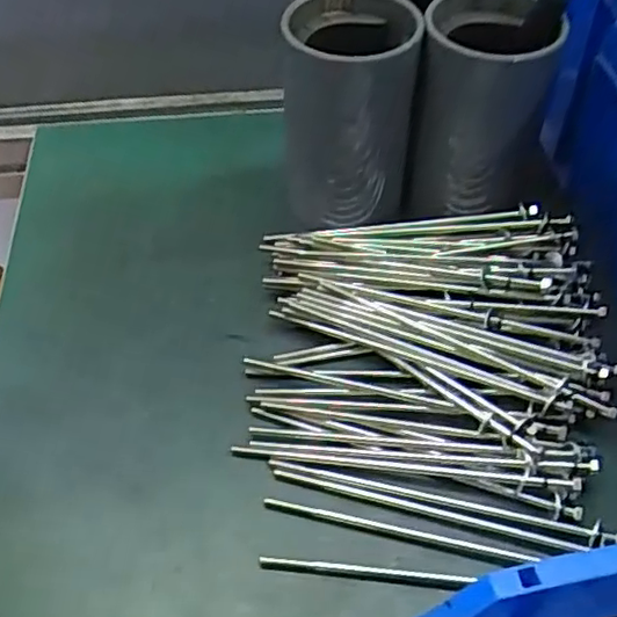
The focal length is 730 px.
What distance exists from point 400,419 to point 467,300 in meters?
0.081

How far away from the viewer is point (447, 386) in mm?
380

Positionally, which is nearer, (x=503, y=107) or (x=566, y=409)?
(x=566, y=409)

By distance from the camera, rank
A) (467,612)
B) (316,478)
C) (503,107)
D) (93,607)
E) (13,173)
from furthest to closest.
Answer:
(13,173)
(503,107)
(316,478)
(93,607)
(467,612)

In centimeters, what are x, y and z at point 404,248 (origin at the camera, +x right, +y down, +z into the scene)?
(5.7, -3.5, 43.2)

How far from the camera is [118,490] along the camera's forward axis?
353 millimetres

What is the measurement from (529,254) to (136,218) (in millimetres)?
247

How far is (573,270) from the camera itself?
15.98 inches

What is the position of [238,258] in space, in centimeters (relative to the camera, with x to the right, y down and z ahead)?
(-4.3, -3.1, 44.4)

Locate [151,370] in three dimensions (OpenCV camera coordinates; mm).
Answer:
(-86, 34, 397)

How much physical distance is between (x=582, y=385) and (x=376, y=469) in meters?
0.113

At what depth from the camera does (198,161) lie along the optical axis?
51.3 cm

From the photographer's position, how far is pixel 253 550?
0.333 meters

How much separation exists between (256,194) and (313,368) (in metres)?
0.150

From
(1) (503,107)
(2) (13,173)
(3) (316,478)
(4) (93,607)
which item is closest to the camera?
(4) (93,607)

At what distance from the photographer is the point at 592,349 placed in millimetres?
381

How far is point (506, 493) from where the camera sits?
0.342m

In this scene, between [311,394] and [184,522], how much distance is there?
3.51 inches

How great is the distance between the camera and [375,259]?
42.5 cm

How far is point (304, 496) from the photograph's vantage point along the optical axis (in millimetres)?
348

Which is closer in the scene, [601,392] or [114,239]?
[601,392]

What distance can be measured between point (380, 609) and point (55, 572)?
14.6 centimetres

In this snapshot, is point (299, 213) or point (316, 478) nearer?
point (316, 478)
